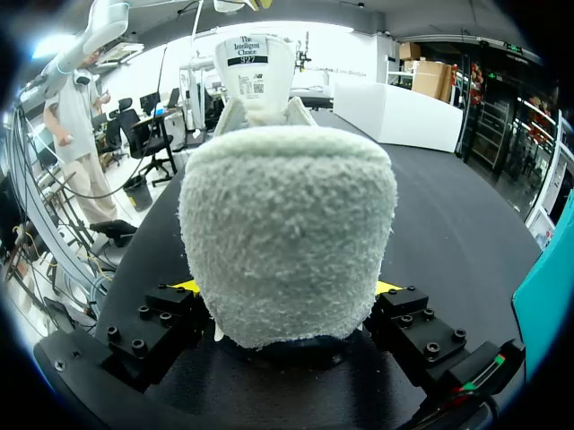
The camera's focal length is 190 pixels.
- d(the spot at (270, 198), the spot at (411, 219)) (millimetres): 198
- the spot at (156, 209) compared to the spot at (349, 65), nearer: spot at (156, 209)
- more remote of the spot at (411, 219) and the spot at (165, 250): spot at (411, 219)
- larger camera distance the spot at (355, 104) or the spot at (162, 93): spot at (162, 93)
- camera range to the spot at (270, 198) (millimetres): 43
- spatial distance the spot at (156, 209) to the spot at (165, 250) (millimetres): 83
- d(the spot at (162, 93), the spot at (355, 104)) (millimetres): 4589
